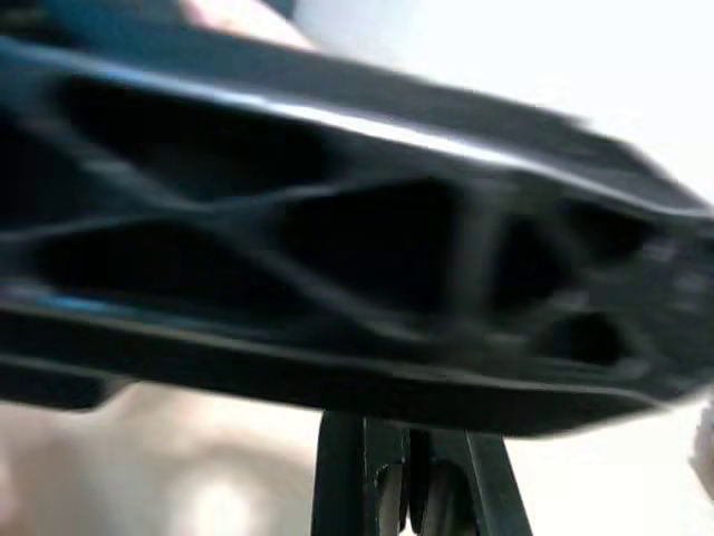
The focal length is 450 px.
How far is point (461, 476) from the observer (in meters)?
0.065

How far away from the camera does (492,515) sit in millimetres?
62

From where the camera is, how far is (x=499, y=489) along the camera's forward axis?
6.4 cm

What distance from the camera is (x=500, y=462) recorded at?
6.5 centimetres

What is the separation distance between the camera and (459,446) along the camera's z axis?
0.215 feet

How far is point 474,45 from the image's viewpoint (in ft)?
2.969

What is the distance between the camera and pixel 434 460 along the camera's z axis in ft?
0.218

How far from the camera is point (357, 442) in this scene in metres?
0.064
